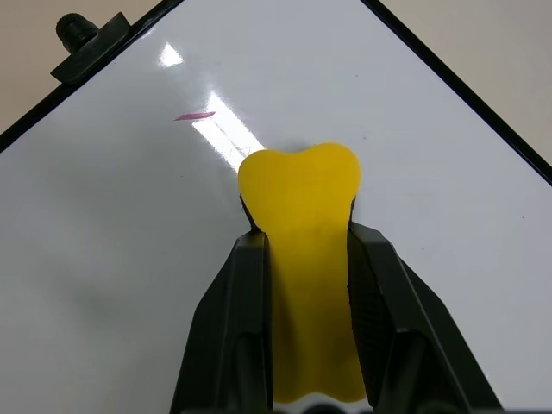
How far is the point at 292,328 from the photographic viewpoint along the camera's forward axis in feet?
0.286

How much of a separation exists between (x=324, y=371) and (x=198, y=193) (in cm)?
6.5

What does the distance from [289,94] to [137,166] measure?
0.185 feet

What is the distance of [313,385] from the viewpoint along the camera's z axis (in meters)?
0.085

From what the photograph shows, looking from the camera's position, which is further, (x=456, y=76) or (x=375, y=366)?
(x=456, y=76)

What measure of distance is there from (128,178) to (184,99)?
0.107 feet

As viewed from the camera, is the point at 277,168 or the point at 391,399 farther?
the point at 277,168

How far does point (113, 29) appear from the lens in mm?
115

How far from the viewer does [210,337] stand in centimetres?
6.1

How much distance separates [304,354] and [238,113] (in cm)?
7.8

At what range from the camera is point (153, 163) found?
112 millimetres

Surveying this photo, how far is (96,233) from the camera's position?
106 mm

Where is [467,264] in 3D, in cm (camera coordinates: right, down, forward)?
(6.2, 1.8, 10.6)

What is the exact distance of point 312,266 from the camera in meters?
0.090

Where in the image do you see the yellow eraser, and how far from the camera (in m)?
(300, 194), 0.096 m

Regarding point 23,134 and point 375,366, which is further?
point 23,134

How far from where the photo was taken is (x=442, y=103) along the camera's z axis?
11.6 cm

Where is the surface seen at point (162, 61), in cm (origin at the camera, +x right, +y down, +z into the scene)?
(-3.8, -5.1, 11.8)
